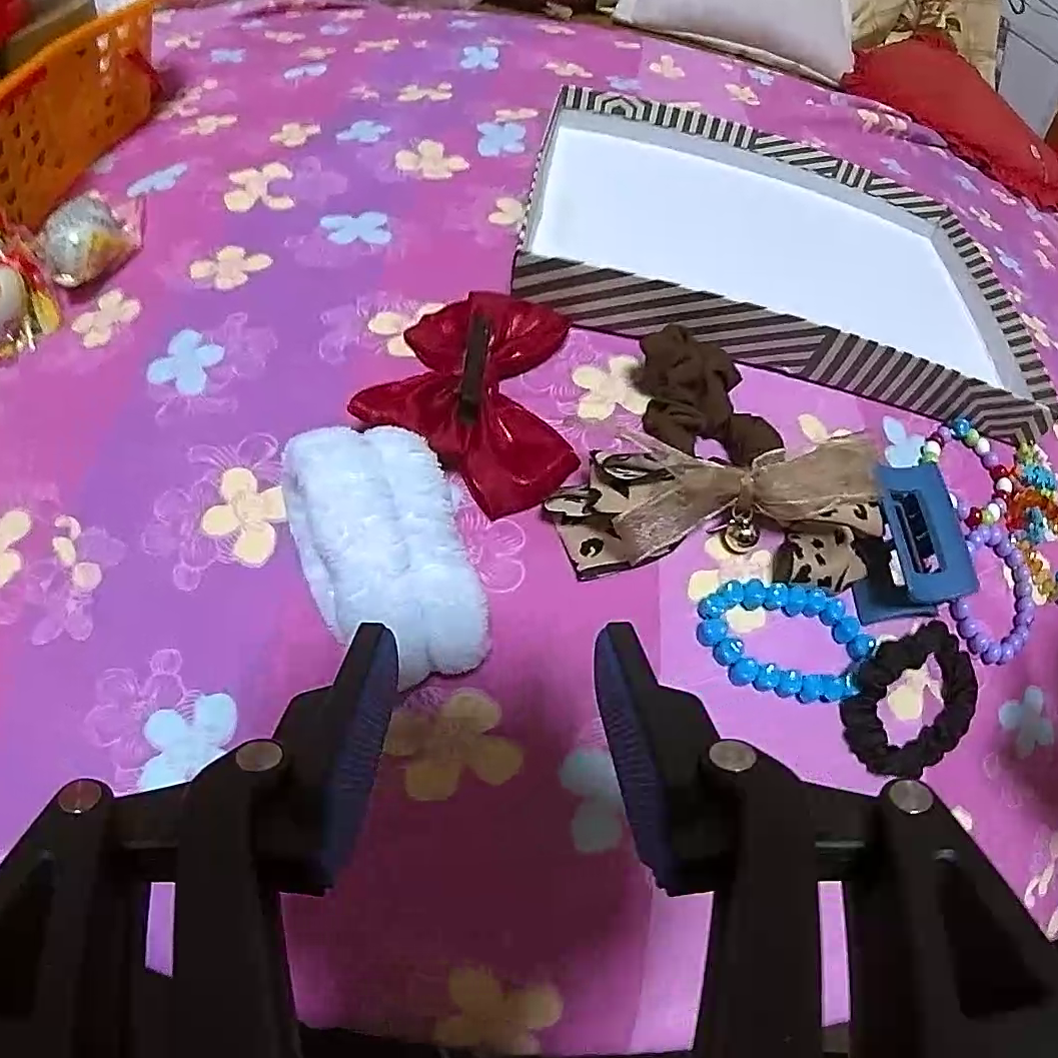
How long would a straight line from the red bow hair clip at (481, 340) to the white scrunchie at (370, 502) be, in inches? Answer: 3.9 in
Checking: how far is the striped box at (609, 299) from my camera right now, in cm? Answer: 26.1 cm
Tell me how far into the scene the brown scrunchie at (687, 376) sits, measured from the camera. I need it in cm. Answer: 23.3 cm
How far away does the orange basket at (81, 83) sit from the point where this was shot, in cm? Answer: 29.9 cm
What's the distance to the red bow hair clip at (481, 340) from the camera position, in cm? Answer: 24.3 cm
